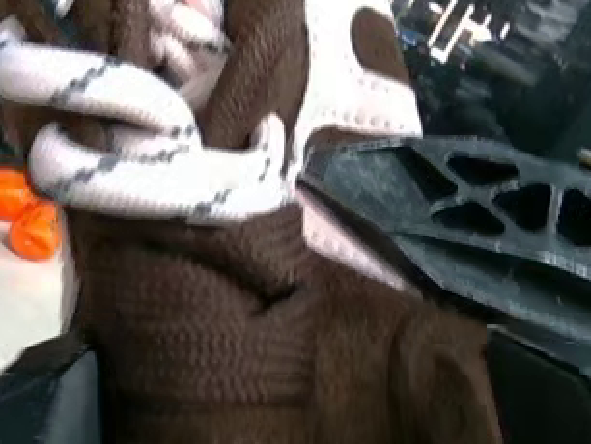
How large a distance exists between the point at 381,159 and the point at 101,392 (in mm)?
55

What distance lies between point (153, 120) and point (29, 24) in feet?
0.066

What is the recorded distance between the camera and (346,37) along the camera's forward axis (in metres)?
0.124

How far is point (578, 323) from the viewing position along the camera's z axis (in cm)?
10.9

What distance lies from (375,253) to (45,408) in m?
0.055

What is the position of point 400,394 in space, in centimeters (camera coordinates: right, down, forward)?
(1.5, 2.4, 10.6)

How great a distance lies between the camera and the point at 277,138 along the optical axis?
0.340 ft

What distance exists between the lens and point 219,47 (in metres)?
0.105

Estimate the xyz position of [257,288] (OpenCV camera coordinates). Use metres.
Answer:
(-0.005, 0.009, 0.097)

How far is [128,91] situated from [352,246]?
40 millimetres

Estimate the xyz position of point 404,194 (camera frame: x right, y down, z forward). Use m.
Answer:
(0.016, -0.004, 0.114)

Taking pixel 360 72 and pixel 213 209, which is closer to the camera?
pixel 213 209

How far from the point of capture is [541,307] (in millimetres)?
108

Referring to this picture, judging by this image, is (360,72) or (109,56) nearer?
(109,56)

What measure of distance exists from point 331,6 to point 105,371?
0.218 ft

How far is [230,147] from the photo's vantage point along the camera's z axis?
9.9 centimetres

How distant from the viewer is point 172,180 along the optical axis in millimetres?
89

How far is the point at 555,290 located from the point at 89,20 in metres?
0.072

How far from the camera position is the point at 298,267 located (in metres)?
0.103

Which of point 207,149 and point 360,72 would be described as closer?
point 207,149

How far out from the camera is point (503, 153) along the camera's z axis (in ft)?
0.401
